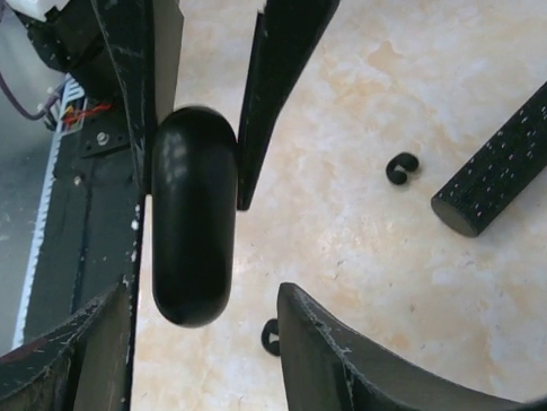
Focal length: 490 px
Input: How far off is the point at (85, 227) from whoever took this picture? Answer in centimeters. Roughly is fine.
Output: 47
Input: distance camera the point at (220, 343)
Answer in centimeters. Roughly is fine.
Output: 37
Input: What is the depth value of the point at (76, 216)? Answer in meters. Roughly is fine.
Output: 0.48
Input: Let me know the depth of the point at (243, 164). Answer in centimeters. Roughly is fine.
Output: 14
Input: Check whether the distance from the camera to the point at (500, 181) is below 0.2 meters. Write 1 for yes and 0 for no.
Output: 0
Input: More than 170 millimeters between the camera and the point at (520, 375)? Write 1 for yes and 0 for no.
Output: 1
